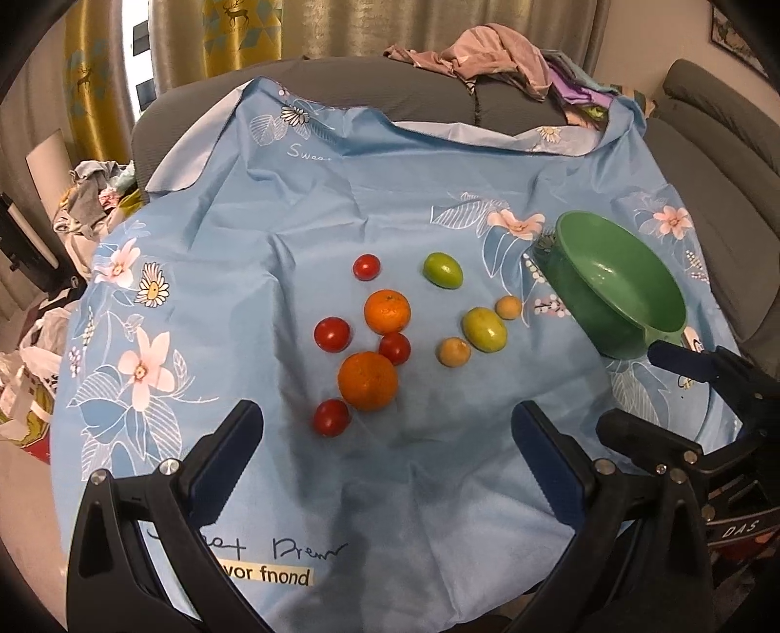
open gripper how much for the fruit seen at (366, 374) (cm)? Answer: 4.4 cm.
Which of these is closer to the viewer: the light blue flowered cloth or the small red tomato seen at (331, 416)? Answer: The light blue flowered cloth.
